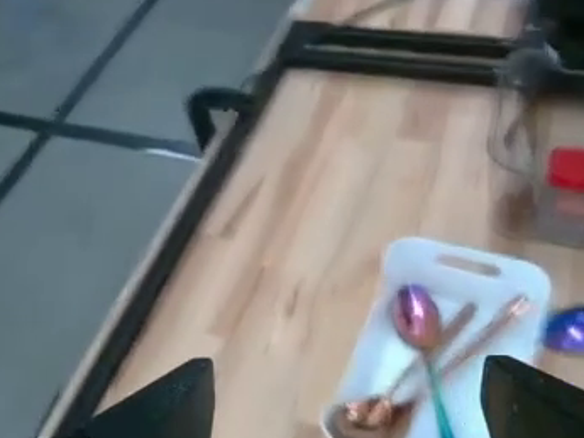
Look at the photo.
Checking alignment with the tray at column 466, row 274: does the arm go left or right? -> right
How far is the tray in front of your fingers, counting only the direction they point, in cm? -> ~37.3 cm
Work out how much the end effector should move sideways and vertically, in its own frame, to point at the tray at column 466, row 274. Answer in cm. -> right: 13.3 cm, down: 10.4 cm
